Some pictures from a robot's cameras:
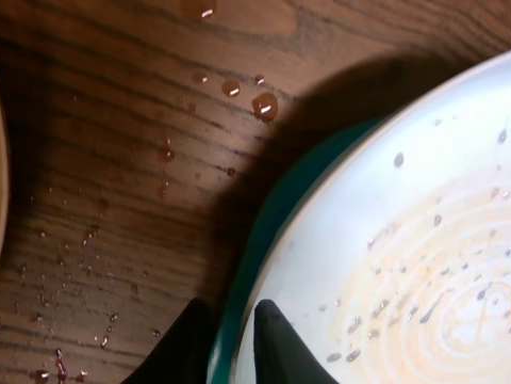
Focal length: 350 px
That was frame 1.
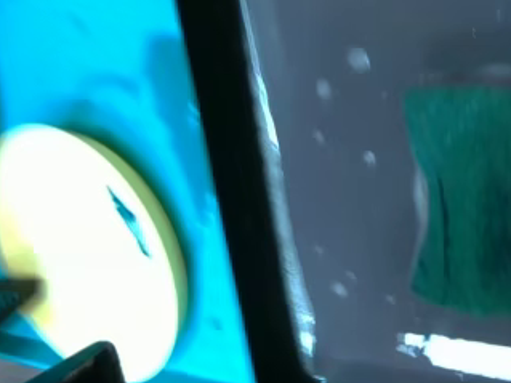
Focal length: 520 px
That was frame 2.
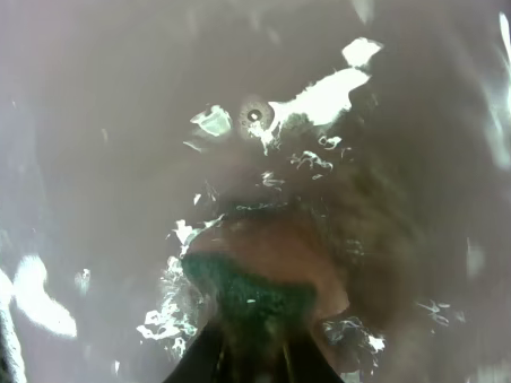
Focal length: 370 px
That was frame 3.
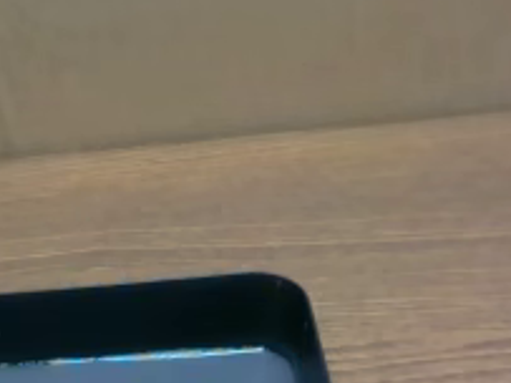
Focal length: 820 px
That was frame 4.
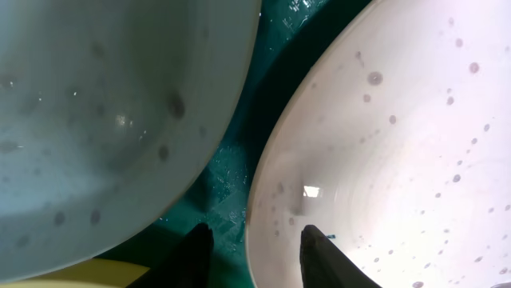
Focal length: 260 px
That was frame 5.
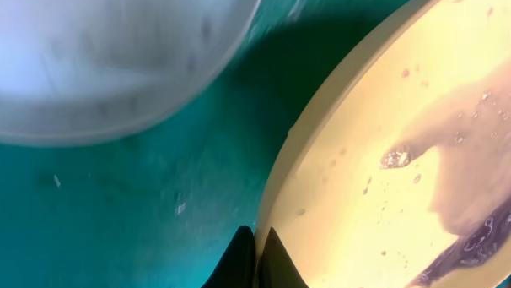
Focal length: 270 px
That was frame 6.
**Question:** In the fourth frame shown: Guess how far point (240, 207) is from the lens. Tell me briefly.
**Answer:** Along the camera's viewing axis, point (240, 207) is 529 millimeters out.

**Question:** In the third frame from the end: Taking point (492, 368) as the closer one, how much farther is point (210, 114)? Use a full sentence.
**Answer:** Measured from the camera, point (210, 114) sits behind point (492, 368) by 229 millimeters.

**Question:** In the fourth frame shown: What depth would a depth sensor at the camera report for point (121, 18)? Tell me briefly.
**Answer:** The scene depth at point (121, 18) is 575 millimeters.

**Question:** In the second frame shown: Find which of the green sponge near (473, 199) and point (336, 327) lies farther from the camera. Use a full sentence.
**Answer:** Comparing point (336, 327) and the green sponge near (473, 199), the more distant object is point (336, 327).

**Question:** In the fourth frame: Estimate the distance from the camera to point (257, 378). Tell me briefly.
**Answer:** The camera is separated from point (257, 378) by 376 millimeters.

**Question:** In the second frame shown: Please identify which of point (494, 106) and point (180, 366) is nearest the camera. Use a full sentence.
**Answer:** Of point (494, 106) and point (180, 366), the lower depth value goes to point (494, 106).

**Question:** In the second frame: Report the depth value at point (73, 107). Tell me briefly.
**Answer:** Measured from the camera, point (73, 107) is 363 millimeters away.

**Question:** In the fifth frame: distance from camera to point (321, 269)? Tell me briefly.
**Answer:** The photo places point (321, 269) at a depth of 69 millimeters.

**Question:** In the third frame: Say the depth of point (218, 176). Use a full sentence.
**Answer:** From where the picture was taken, point (218, 176) is about 108 millimeters away.

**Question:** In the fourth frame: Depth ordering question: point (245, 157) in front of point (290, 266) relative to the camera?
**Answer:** No

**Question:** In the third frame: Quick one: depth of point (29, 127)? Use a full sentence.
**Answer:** From where the picture was taken, point (29, 127) is about 116 millimeters away.

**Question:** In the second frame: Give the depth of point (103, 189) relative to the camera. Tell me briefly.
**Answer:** In camera coordinates, point (103, 189) has a depth of 363 millimeters.

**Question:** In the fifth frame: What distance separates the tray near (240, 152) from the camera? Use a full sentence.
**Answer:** The tray near (240, 152) lies at roughly 94 millimeters from the camera.

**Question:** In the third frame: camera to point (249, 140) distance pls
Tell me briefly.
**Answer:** The photo places point (249, 140) at a depth of 105 millimeters.

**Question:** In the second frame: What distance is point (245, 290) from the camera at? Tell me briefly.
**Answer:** Point (245, 290) lies at roughly 274 millimeters from the camera.

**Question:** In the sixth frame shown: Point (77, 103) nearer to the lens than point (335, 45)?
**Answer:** Yes

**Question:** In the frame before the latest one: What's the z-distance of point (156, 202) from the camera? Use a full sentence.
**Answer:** From where the picture was taken, point (156, 202) is about 82 millimeters away.

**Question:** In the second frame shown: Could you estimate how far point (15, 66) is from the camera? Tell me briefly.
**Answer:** Measured from the camera, point (15, 66) is 389 millimeters away.

